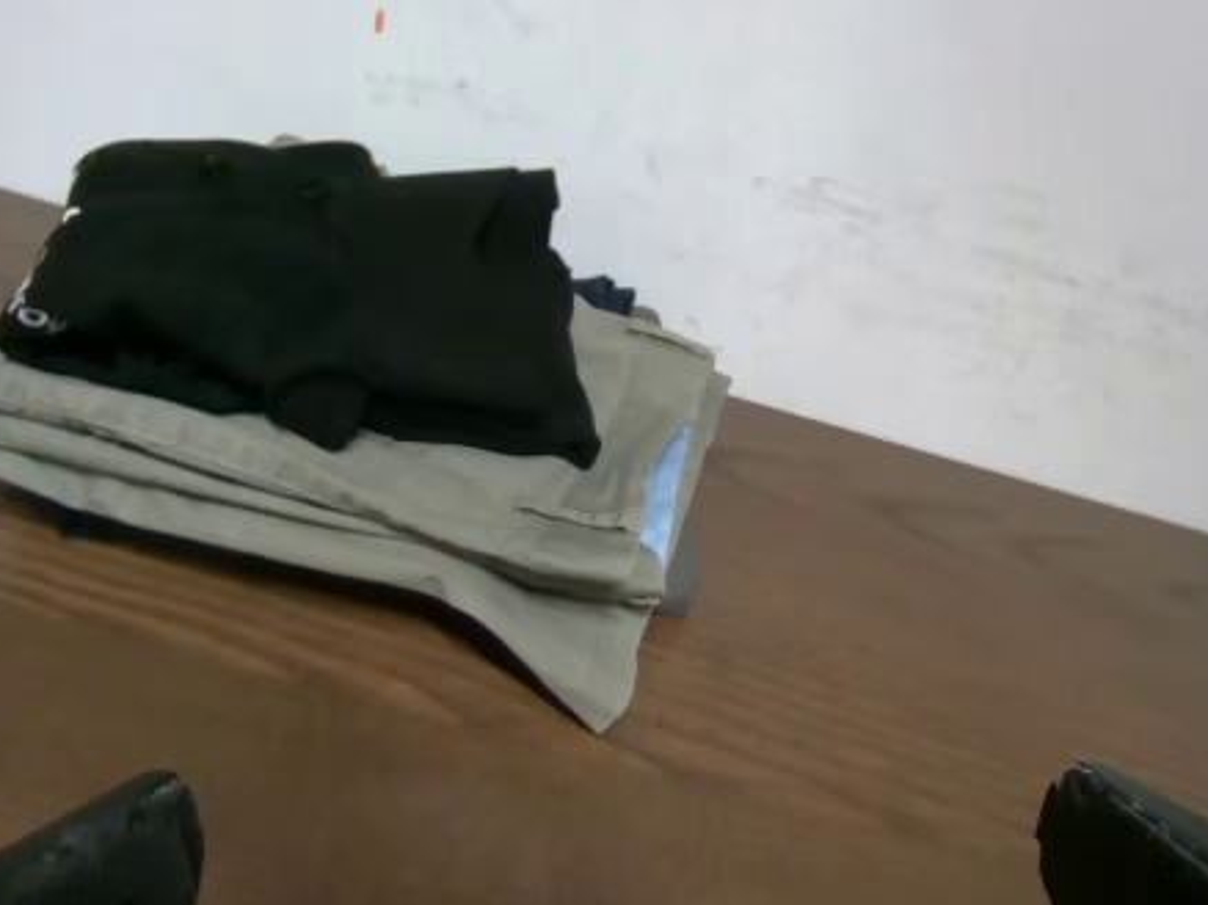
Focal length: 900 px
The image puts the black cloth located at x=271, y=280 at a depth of 32.2 centimeters.
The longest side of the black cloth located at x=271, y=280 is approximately 20.2 centimeters.
